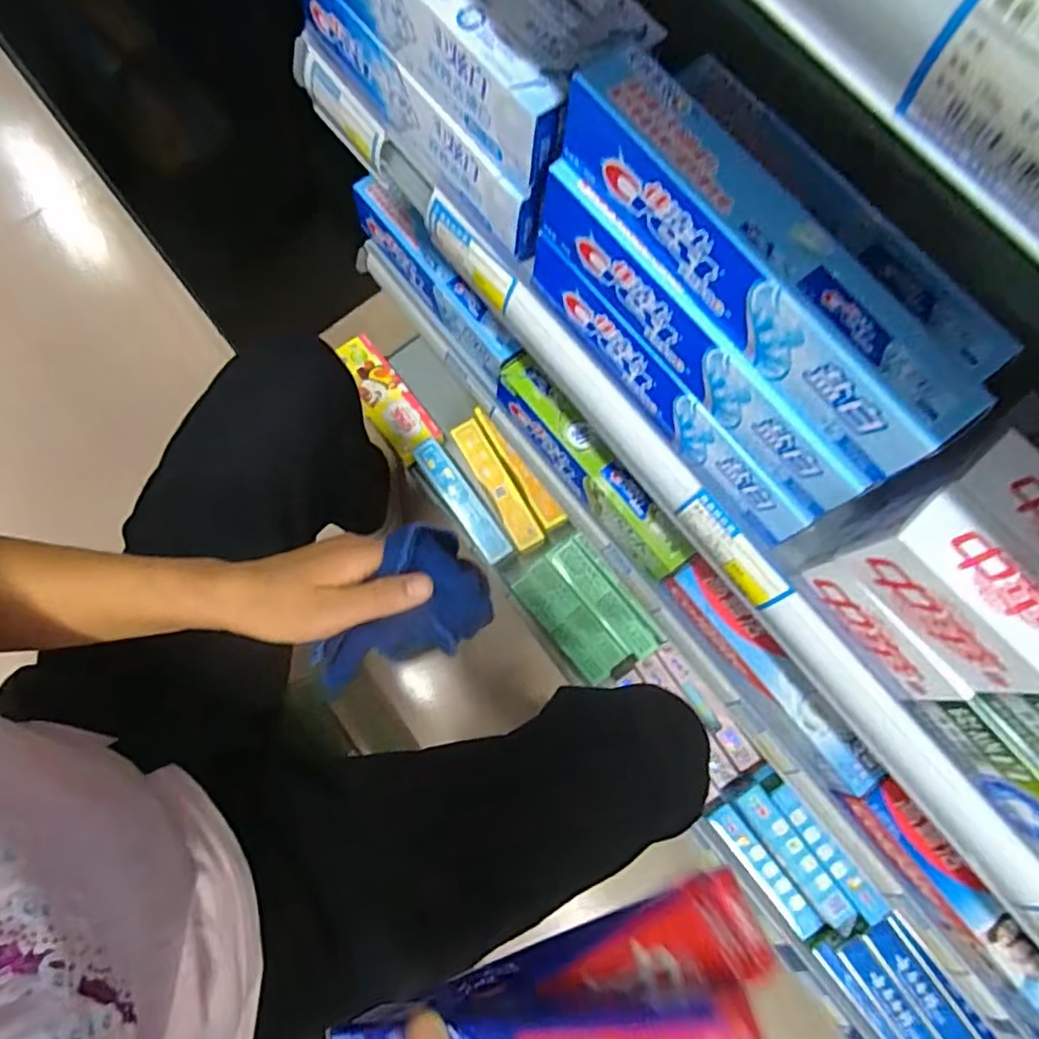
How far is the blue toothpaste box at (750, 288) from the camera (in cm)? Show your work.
Edges: (570, 83), (942, 443)
Physical size ≈ 20.9 cm
Apparent size = √((942 - 570)² + (443 - 83)²) = 518 px
Focal length ≈ 630 px
Distance from the camera = focal length · physical size / apparent size = 630 · 20.9 / 518 = 25.4 cm
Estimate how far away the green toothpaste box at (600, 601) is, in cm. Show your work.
Edges: (558, 540), (652, 652)
Physical size ≈ 16.0 cm
Apparent size = √((652 - 558)² + (652 - 540)²) = 146 px
Distance from the camera = focal length · physical size / apparent size = 630 · 16.0 / 146 = 69.0 cm
